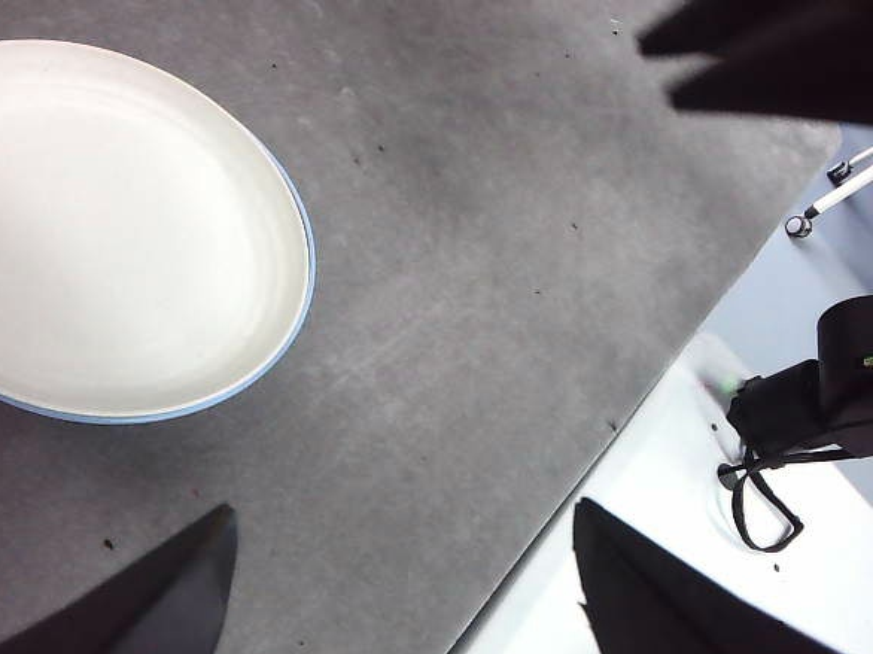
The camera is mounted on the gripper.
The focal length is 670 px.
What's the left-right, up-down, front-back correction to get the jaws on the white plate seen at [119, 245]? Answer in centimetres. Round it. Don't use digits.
left by thirteen centimetres, then up by one centimetre, then forward by twenty centimetres
